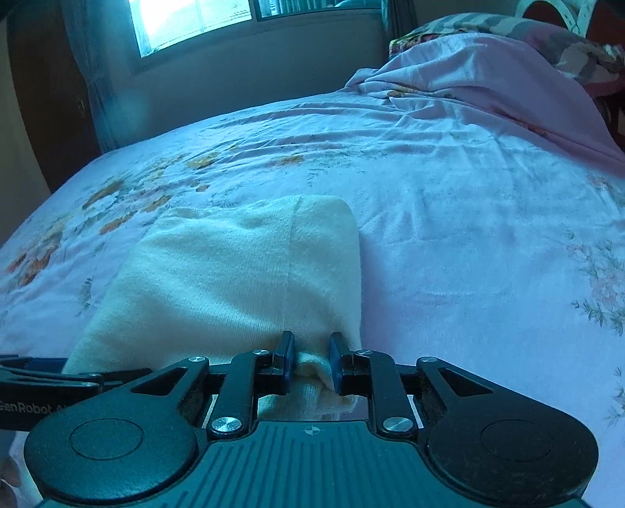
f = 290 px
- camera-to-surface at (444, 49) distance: 47.4 centimetres
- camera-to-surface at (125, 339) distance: 13.9 centimetres
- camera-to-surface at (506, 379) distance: 12.3 centimetres
